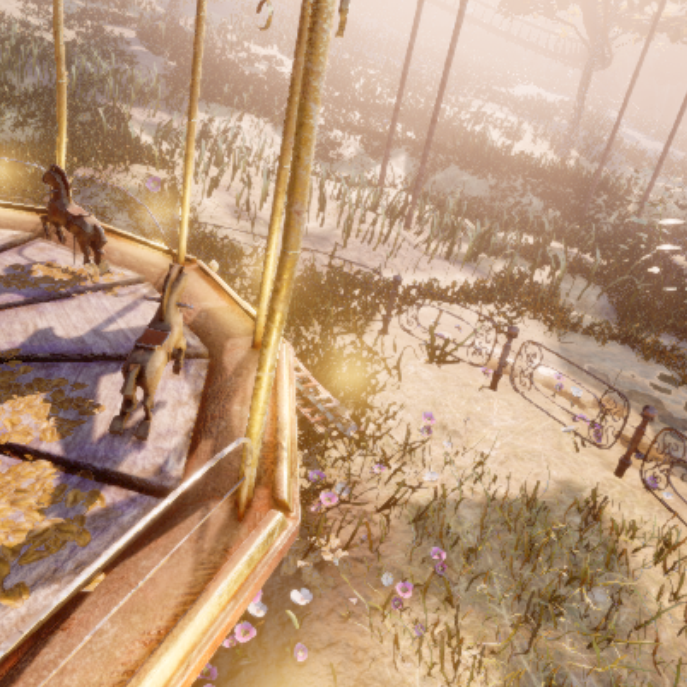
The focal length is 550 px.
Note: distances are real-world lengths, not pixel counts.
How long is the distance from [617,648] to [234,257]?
27.6 feet

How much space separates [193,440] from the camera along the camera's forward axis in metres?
3.93

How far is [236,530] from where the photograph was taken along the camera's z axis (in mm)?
3158

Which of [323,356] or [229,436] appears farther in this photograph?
[323,356]

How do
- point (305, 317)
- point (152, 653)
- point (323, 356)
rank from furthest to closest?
point (305, 317) > point (323, 356) > point (152, 653)

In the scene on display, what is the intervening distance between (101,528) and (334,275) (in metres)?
7.92

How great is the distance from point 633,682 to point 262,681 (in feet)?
9.50

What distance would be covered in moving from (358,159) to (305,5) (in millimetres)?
18734

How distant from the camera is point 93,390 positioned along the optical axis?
164 inches

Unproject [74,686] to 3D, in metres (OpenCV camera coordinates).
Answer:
(-1.09, 1.37, 2.31)

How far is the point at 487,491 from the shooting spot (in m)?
6.27

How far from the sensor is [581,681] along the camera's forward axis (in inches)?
178

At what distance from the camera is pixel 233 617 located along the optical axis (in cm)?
276

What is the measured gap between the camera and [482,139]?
2810 cm

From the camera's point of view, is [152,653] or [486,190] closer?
[152,653]

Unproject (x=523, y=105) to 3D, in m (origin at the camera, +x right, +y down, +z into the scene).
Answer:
(13.17, -17.50, 38.81)

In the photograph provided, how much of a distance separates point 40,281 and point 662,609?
6.66 m

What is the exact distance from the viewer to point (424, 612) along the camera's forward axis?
4.76m

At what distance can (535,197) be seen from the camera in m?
21.7

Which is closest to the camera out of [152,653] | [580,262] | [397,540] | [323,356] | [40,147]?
[152,653]

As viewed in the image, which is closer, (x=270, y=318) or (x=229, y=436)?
(x=270, y=318)

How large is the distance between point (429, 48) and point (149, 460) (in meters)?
58.3

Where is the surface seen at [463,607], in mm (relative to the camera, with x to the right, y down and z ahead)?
(1053, 2287, 5006)
